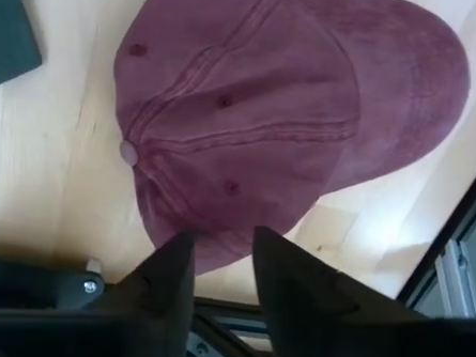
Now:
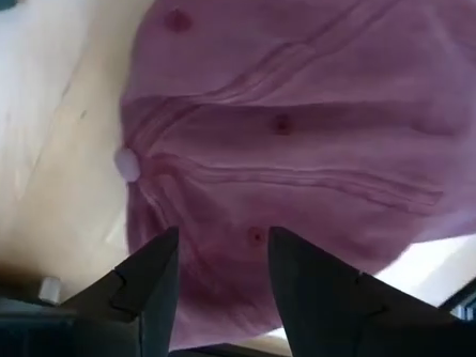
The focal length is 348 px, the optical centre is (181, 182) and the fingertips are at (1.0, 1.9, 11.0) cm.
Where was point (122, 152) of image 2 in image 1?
[123, 145]
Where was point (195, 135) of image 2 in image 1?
[167, 121]
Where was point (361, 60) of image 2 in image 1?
[260, 46]
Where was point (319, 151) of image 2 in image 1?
[252, 113]
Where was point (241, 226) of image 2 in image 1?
[217, 182]
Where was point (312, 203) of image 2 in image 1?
[262, 154]
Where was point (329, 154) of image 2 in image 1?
[260, 114]
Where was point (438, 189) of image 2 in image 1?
[339, 120]
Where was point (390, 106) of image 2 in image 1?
[289, 70]
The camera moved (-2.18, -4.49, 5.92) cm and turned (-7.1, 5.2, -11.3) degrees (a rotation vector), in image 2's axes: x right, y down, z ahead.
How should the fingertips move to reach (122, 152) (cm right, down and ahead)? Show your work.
Match in image 1: (123, 145)
Lens distortion: small
Without the rotation = (123, 145) rotated by (7.1, -5.2, 11.3) degrees = (102, 85)
Shift in y = 85 - 152 = -67 px
Pixels from centre = 85 - 182 = -97 px
Depth = (focal length * move down - pixels from centre * move ahead) / shift = (348 * (-4.49) - (-97) * 5.92) / (-67) = (-1562.52 - (-574.24)) / (-67) = -988.28 / (-67) = 14.8 cm
Right of the camera = (x - centre x) * depth / focal length = (122 - 181) * 14.8 / 348 = -2.5 cm
Down from the camera = (y - centre y) * depth / focal length = (152 - 182) * 14.8 / 348 = -1.3 cm
From the fingertips = (right, down, depth) - fingertips = (-2.5, -1.3, 14.8) - (1.0, 1.9, 11.0) = (-3.5, -3.2, 3.8) cm
Is that point where the fingertips would close? no
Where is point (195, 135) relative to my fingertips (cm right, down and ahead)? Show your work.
Match in image 1: (167, 121)
Lens distortion: small
Without the rotation = (167, 121) rotated by (7.1, -5.2, 11.3) degrees = (151, 70)
Shift in y = 70 - 135 = -65 px
Pixels from centre = 70 - 182 = -112 px
Depth = (focal length * move down - pixels from centre * move ahead) / shift = (348 * (-4.49) - (-112) * 5.92) / (-65) = (-1562.52 - (-663.04)) / (-65) = -899.48 / (-65) = 13.8 cm
Right of the camera = (x - centre x) * depth / focal length = (195 - 181) * 13.8 / 348 = 0.6 cm
Down from the camera = (y - centre y) * depth / focal length = (135 - 182) * 13.8 / 348 = -1.9 cm
From the fingertips = (right, down, depth) - fingertips = (0.6, -1.9, 13.8) - (1.0, 1.9, 11.0) = (-0.4, -3.8, 2.8) cm
Is that point where the fingertips would close? no
